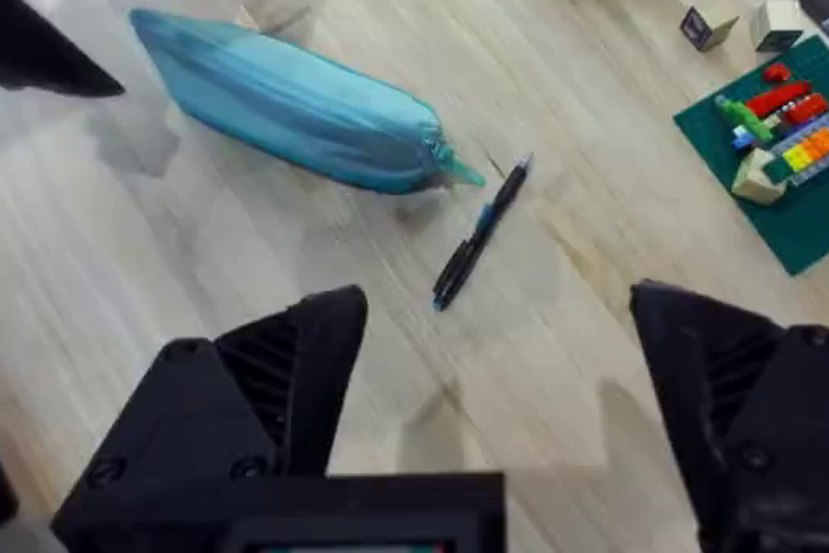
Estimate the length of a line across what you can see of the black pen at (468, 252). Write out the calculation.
Physical span ≈ 14.2 cm
Edges: (435, 304), (531, 158)
Span in pixels = √((531 - 435)² + (304 - 158)²) = 175 px
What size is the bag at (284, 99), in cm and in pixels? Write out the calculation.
Physical span ≈ 27.2 cm
Edges: (138, 39), (485, 183)
Span in pixels = √((485 - 138)² + (183 - 39)²) = 376 px
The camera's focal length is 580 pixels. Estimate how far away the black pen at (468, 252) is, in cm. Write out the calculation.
Depth = focal length · physical span / span in pixels = 580 · 14.2 / 175 = 47.1 cm
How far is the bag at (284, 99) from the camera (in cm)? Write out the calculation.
Depth = focal length · physical span / span in pixels = 580 · 27.2 / 376 = 42.0 cm
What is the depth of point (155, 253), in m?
0.44
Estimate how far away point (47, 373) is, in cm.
41.6
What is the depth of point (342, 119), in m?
0.39
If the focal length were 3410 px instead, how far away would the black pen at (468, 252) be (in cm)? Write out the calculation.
Depth = focal length · physical span / span in pixels = 3410 · 14.2 / 175 = 276.7 cm
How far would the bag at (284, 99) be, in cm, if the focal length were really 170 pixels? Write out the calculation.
Depth = focal length · physical span / span in pixels = 170 · 27.2 / 376 = 12.3 cm
